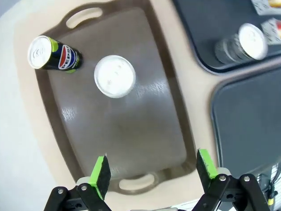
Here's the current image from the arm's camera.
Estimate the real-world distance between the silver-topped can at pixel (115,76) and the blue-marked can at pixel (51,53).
4.2 inches.
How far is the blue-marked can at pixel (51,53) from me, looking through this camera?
8.0 inches.
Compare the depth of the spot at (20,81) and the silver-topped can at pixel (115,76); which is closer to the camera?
The silver-topped can at pixel (115,76).
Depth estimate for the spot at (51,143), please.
14.0 inches.
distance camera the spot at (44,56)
8.0 inches.
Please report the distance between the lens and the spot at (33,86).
13.3 inches.
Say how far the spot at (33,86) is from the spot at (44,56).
7.3 inches.
